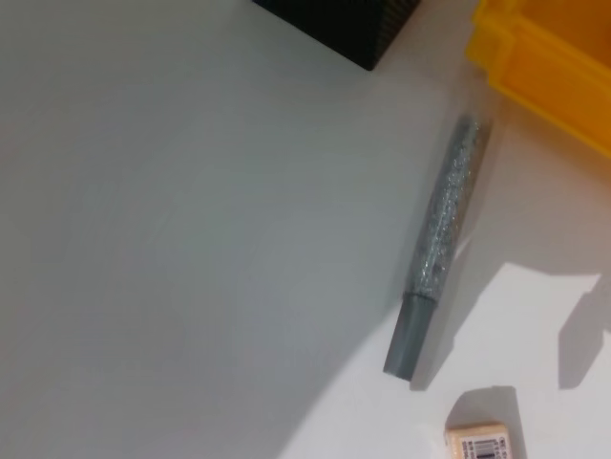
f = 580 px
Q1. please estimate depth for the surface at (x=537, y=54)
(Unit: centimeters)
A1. 19.8cm

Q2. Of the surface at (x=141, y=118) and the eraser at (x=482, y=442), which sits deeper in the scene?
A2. the surface at (x=141, y=118)

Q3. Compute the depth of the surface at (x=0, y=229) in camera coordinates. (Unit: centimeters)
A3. 24.4cm

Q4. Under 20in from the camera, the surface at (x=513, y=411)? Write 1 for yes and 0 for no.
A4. 1

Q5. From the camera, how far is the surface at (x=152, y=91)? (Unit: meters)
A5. 0.257m

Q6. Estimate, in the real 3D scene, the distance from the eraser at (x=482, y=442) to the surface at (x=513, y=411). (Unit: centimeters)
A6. 1.8cm

